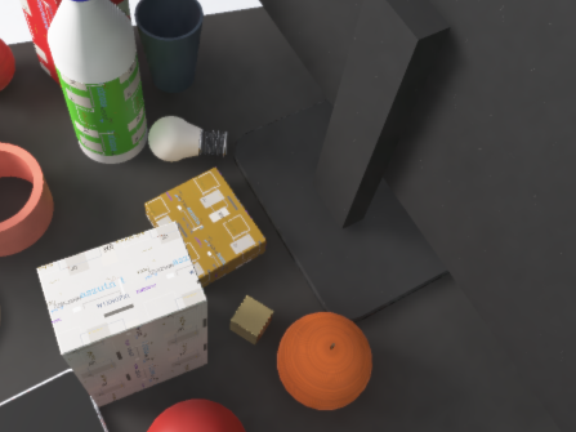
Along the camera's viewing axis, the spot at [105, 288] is 44.2 cm out.
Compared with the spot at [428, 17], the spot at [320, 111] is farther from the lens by 29.0 cm.
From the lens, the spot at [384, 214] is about 66.3 cm away.
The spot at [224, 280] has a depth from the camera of 62.7 cm.
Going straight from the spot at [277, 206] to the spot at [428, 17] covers 27.9 cm.
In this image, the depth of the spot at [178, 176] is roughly 67.0 cm.
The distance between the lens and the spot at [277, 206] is 65.5 cm.
